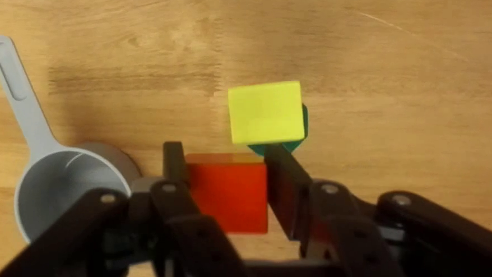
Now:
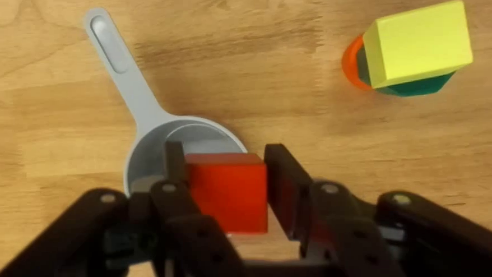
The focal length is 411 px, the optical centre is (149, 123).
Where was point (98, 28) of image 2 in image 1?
[1, 54]
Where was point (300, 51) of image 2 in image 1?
[200, 94]
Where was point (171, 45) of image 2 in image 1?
[82, 73]
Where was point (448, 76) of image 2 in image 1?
[297, 143]
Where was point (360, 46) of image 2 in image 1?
hidden
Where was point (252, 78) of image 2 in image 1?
[154, 114]
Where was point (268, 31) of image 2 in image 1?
[172, 71]
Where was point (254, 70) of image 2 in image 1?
[157, 106]
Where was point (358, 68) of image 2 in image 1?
hidden
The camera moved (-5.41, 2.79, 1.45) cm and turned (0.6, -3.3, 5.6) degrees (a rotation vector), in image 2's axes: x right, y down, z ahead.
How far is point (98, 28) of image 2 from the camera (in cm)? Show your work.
Match in image 1: (1, 54)
Lens distortion: small
Corrected for the turn = (1, 54) rotated by (-0.6, 3.3, -5.6) degrees = (22, 73)
Shift in x = 22 - 98 = -76 px
Pixels from centre = 22 - 149 = -127 px
Depth = (focal length × move right - pixels from centre × move ahead) / shift = (411 × (-5.41) - (-127) × 1.45) / (-76) = (-2223.51 - (-184.15)) / (-76) = -2039.36 / (-76) = 26.8 cm
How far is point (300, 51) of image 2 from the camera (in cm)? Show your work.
Match in image 1: (200, 94)
Lens distortion: small
Corrected for the turn = (200, 94) rotated by (-0.6, 3.3, -5.6) degrees = (221, 92)
Shift in x = 221 - 300 = -79 px
Pixels from centre = 221 - 149 = 72 px
Depth = (focal length × move right - pixels from centre × move ahead) / shift = (411 × (-5.41) - 72 × 1.45) / (-79) = (-2223.51 - 104.4) / (-79) = -2327.91 / (-79) = 29.5 cm
